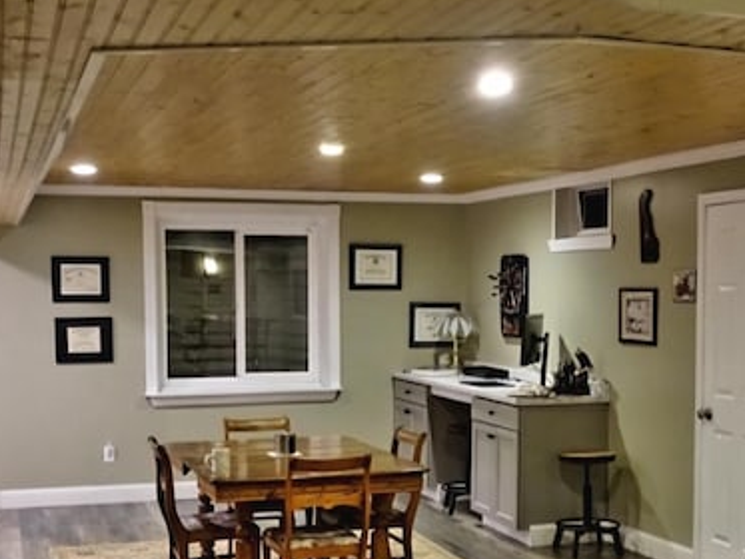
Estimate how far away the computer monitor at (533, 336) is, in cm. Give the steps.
Edge pixels: (536, 313), (528, 365)
Actual size ~ 36.3 cm
Size in the image = sqrt((536 - 528)**2 + (365 - 313)**2) = 53 px
Focal length ~ 1150 px
Depth = focal length * actual size / size in the image = 1150 * 36.3 / 53 = 787.6 cm
